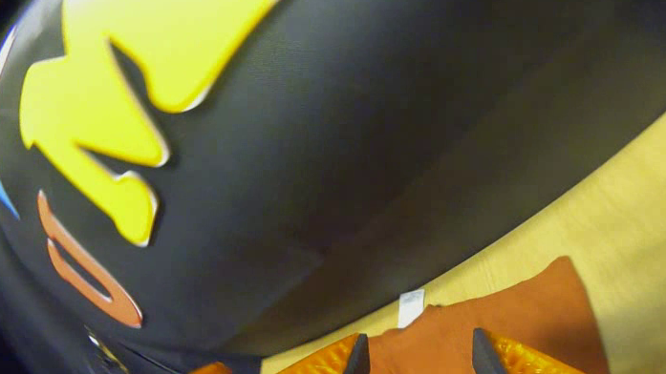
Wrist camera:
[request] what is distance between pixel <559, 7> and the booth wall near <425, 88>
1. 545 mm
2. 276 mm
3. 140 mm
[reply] 3
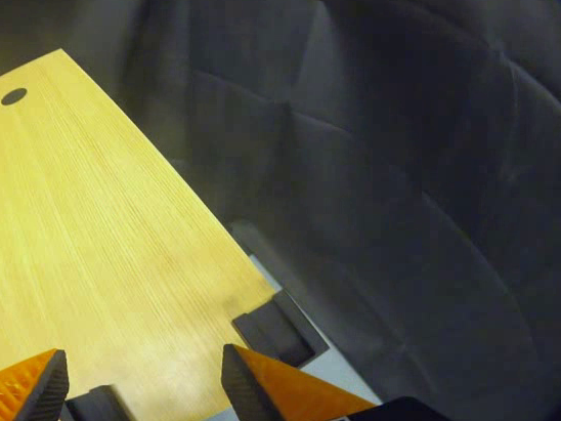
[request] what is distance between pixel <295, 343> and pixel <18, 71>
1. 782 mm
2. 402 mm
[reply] 1
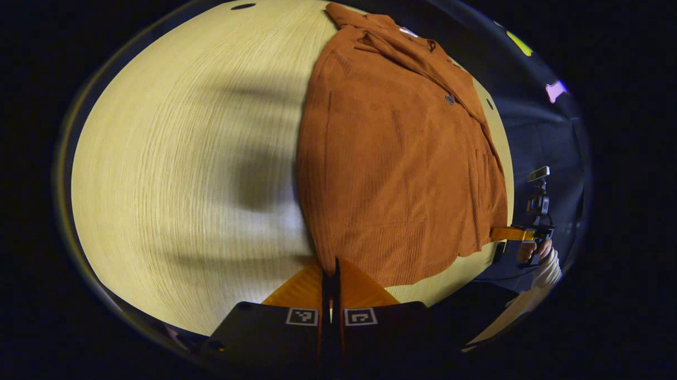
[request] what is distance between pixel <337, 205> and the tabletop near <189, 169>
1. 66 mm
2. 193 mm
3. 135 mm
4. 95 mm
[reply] 3
